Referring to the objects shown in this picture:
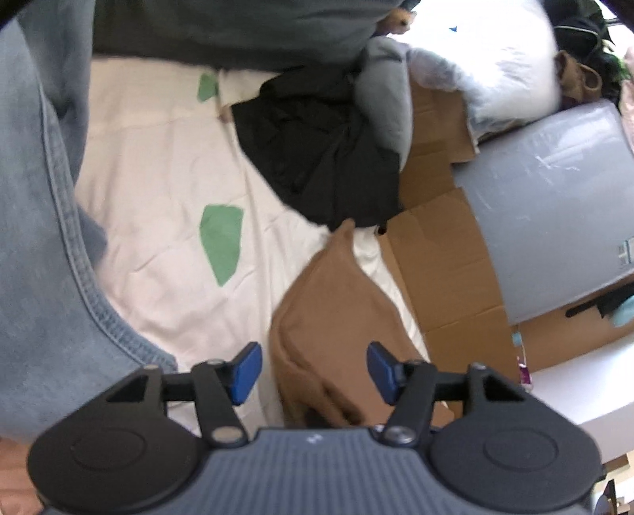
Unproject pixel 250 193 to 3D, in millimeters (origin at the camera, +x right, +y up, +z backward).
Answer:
(-67, 81, -288)

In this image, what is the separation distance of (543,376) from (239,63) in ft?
3.760

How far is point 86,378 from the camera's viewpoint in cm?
11.0

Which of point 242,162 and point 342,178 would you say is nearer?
point 242,162

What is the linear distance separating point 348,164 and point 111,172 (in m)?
0.296

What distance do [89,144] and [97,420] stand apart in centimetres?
22.0

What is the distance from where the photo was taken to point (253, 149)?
1.036 ft

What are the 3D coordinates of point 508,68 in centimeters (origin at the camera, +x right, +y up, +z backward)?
(40.8, 43.4, -40.0)

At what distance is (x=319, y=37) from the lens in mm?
297

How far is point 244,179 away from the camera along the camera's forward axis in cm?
28.8

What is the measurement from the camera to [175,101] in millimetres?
249

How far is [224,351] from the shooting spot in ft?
0.732

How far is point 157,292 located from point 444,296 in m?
0.629

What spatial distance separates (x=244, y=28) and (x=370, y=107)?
0.742 feet

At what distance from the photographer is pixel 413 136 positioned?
0.594m

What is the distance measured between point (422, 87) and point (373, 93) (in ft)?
0.893

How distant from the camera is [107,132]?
0.588 feet

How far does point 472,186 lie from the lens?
1.926ft

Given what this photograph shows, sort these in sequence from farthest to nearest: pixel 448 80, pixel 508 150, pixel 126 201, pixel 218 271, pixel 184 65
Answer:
pixel 508 150 > pixel 448 80 > pixel 184 65 > pixel 218 271 > pixel 126 201

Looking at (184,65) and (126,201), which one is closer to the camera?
(126,201)

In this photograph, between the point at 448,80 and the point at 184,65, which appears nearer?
the point at 184,65

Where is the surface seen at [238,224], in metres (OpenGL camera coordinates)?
(-0.073, 0.046, -0.267)

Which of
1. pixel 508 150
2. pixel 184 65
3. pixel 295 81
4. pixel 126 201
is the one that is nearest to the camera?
pixel 126 201
